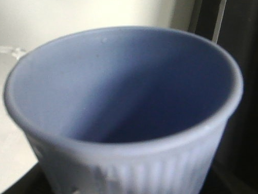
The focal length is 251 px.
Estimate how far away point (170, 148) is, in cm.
6.4
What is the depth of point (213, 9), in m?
0.280
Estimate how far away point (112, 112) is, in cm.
14.5
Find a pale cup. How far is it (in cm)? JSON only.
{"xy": [126, 128], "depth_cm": 15.2}
